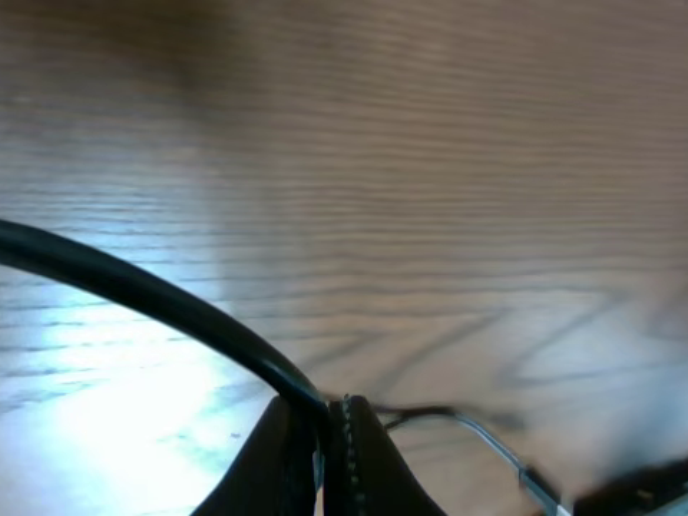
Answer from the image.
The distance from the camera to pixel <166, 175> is 6.0 inches.
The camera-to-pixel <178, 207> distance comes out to 6.2 inches.
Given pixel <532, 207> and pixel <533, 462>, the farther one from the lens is pixel <533, 462>.
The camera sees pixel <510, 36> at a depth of 7.8 inches.
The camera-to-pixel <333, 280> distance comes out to 7.8 inches.
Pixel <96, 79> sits 5.3 inches from the camera.
